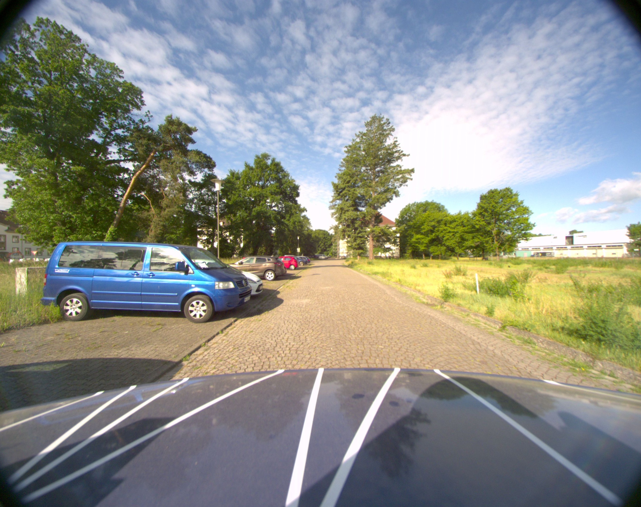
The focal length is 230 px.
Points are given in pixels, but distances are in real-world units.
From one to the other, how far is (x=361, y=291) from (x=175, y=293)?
7.50 metres

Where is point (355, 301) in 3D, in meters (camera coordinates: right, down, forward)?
(1.23, 1.63, 8.07)

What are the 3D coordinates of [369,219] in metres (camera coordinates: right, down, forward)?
(10.29, -7.88, 48.60)

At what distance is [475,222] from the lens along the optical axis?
1339 inches

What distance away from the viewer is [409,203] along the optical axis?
7076 centimetres

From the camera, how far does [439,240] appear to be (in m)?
50.9

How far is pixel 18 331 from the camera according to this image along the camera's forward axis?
16.0 feet

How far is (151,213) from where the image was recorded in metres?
28.5

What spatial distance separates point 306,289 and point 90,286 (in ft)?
25.5

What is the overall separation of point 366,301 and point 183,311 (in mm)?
5561

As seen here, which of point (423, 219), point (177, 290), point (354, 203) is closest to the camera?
point (177, 290)

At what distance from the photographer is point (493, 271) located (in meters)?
19.2

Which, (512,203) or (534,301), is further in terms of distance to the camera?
(512,203)

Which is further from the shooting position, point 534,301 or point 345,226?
point 345,226

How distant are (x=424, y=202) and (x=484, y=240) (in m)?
35.5

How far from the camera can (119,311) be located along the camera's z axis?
17.4 feet

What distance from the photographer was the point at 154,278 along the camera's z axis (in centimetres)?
531

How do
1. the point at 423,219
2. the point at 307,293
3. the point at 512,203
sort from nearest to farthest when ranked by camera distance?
the point at 307,293, the point at 512,203, the point at 423,219

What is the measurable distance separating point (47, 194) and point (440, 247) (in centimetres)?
6009

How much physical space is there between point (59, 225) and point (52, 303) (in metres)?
31.9

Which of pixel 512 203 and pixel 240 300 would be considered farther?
pixel 512 203

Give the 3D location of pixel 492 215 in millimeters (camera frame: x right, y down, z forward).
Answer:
(25061, -5955, 33035)

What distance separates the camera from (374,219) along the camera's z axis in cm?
4576
